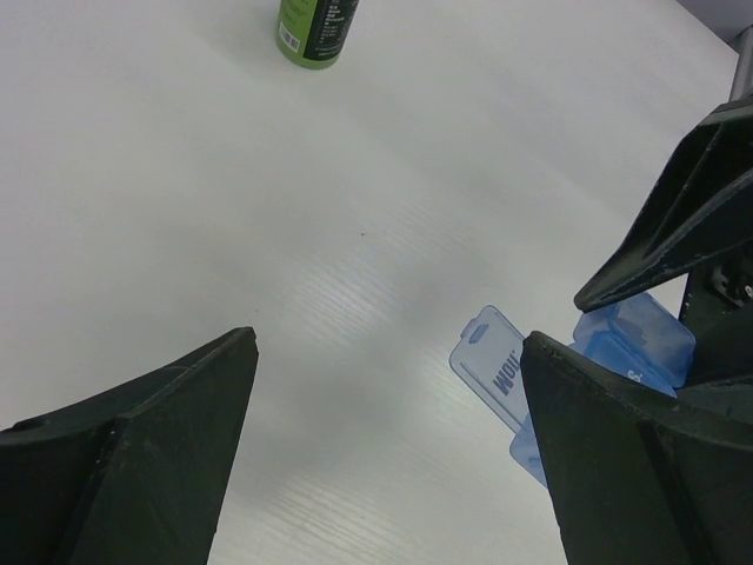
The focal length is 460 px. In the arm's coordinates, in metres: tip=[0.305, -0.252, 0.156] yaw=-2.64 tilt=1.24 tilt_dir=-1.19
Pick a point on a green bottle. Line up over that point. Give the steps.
Green bottle: pixel (312, 26)
Going straight down, the gripper lands at: (315, 391)
Offset right in the image ≈ -0.023 m
Offset up in the image ≈ 0.231 m
Image right, in the arm's axes = (cos(yaw), sin(yaw)) = (cos(-2.64), sin(-2.64)) = (-0.877, -0.481)
Image up, in the arm's axes = (-sin(yaw), cos(yaw)) = (0.481, -0.877)
Move = offset right × image right + offset up × image up = -0.023 × (-0.877, -0.481) + 0.231 × (0.481, -0.877) = (0.131, -0.192) m
Target = tip + move = (0.305, -0.252) + (0.131, -0.192) = (0.436, -0.444) m
Length of the move = √(0.131² + (-0.192)²) = 0.232 m
Lined up already (within 0.02 m)? 0.232 ≥ 0.02, so no
